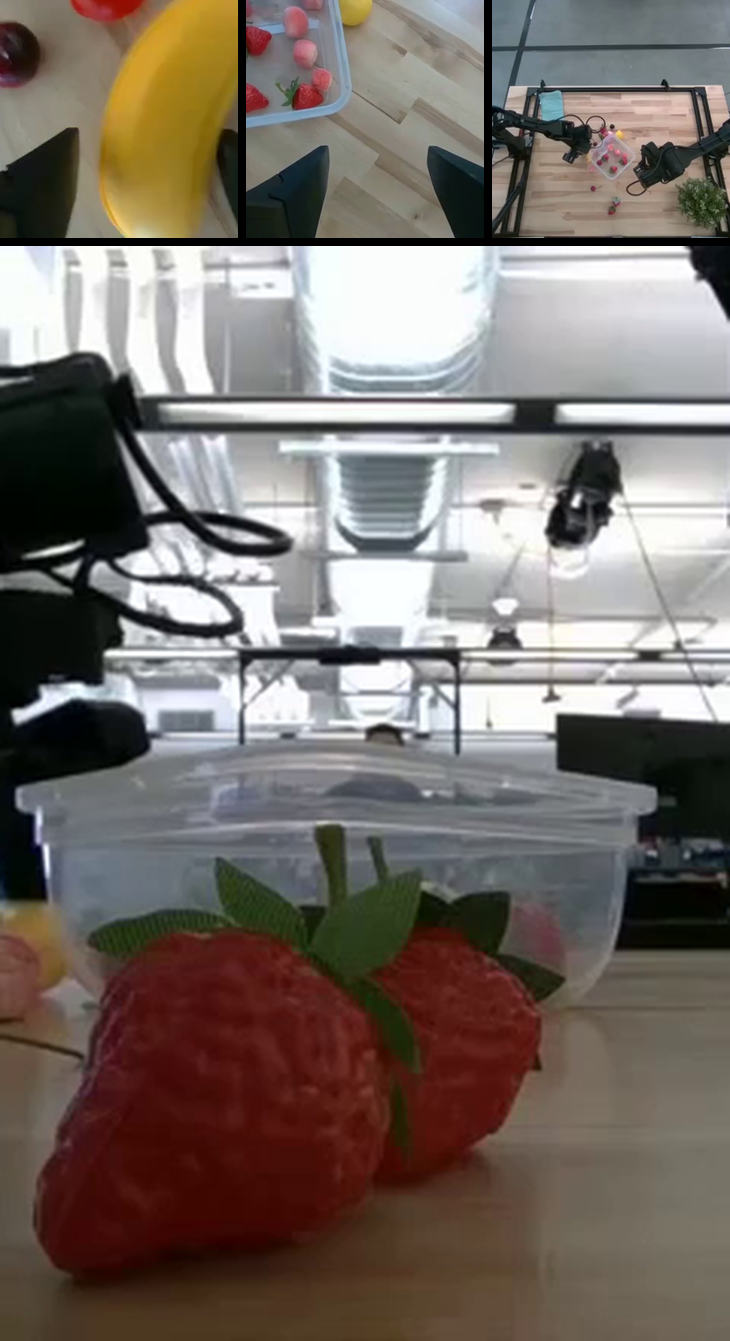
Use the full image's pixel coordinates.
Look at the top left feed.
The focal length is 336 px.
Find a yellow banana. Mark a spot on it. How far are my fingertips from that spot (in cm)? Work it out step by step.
Where the fingertips would meet: pixel (149, 142), depth ~ 11.0 cm
Yellow banana: pixel (183, 106), depth ~ 8.8 cm
Forward = object depth - fingertip depth = 8.8 - 11.0 = -2.2 cm
Right of the fingertips ~ 0.7 cm
Down from the fingertips ~ -1.3 cm
Distance = sqrt(forward**2 + right**2 + down**2) = sqrt((-2.2)**2 + 0.7**2 + (-1.3)**2) = 2.6 cm
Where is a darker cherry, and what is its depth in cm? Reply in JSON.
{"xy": [4, 53], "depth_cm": 10.9}
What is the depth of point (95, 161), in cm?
12.4
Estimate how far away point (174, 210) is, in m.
0.09
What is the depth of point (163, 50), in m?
0.09
